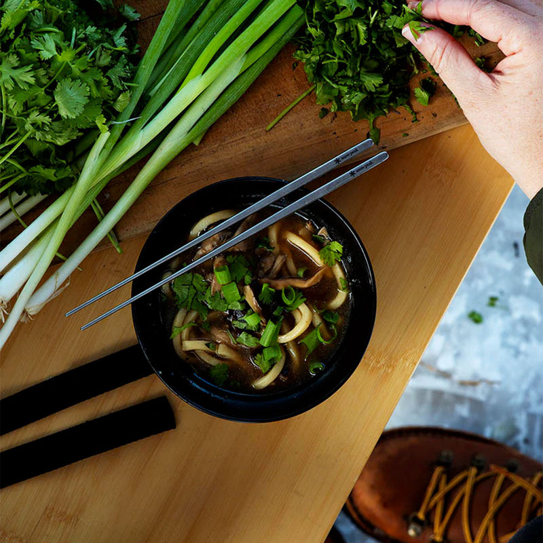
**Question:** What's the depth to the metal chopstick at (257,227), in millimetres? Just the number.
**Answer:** 542

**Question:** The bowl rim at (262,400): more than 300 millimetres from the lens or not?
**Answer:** Yes

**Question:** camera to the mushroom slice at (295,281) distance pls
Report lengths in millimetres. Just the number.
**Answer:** 559

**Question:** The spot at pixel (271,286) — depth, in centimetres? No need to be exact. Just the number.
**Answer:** 56

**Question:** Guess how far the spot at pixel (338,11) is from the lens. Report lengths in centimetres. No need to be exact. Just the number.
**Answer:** 54

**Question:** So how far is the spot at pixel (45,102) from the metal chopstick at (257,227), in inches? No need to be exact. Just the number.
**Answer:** 6

